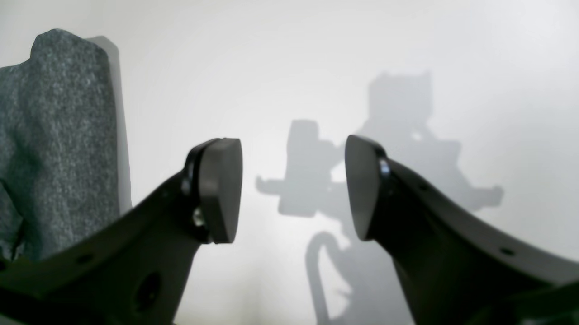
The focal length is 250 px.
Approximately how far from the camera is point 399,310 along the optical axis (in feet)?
0.641

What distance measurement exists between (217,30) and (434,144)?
205mm

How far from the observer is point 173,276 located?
73mm

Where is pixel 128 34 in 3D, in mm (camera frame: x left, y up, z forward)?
(152, 121, 231)

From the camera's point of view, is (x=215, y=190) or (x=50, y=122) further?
(x=50, y=122)

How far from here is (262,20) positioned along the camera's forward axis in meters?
0.212

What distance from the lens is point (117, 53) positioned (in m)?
0.233

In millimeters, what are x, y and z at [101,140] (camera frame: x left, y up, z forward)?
(168, 20, 219)

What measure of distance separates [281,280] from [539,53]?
26.6 centimetres

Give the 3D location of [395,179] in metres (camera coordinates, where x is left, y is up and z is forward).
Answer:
(-0.033, -0.005, 0.078)

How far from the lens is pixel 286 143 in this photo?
21.0 centimetres

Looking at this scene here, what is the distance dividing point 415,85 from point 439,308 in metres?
0.174

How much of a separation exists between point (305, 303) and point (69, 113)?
0.856 ft

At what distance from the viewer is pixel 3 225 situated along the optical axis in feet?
0.733

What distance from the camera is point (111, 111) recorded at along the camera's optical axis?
22.6cm

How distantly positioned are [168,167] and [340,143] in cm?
15.6

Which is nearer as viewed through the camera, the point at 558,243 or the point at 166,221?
the point at 166,221

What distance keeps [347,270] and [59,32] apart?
12.65 inches

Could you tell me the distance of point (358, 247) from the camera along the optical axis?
204 mm

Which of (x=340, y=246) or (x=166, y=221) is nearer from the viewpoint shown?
(x=166, y=221)

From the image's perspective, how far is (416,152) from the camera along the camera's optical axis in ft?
0.635
